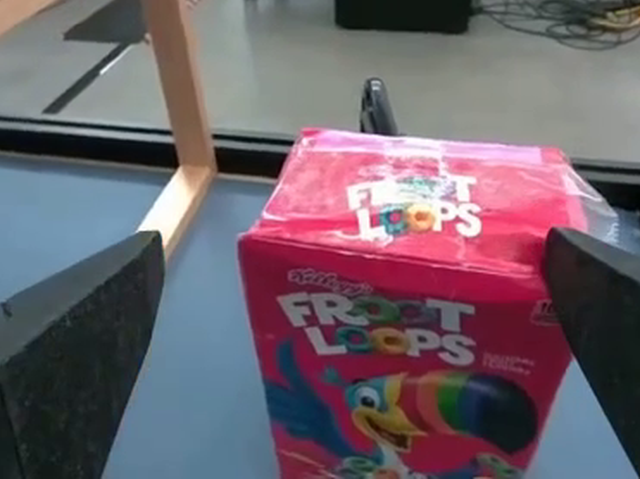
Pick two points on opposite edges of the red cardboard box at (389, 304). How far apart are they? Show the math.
True size ≈ 6.3 cm
Endpoints: (247, 304), (551, 304)
Size in pixels = 551 - 247 = 304 px
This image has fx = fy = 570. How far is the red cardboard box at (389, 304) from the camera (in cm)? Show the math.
Distance from the camera = focal length × true size / size in pixels = 570 × 6.3 / 304 = 11.8 cm
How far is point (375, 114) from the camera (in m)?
0.319
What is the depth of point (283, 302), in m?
0.121
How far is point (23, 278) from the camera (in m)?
0.269
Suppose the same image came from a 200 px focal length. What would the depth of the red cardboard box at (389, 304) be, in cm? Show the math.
Distance from the camera = focal length × true size / size in pixels = 200 × 6.3 / 304 = 4.1 cm
